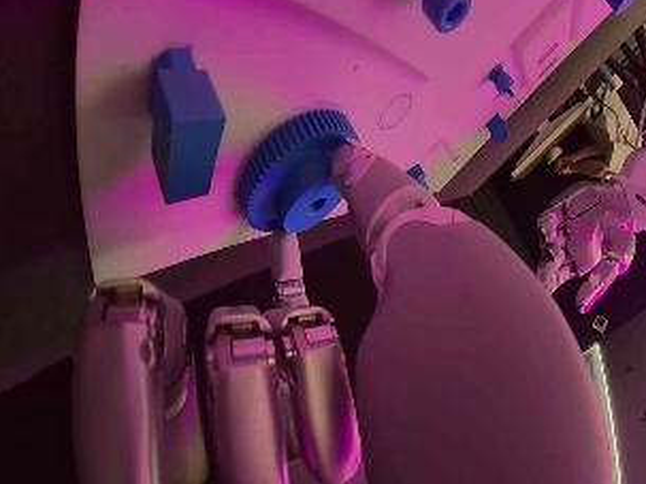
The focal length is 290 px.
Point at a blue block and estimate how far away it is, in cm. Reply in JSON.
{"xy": [186, 120], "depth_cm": 4.9}
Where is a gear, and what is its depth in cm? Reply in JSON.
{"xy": [297, 175], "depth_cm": 11.2}
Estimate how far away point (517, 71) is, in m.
0.204
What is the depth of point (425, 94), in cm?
15.7
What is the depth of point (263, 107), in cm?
9.1
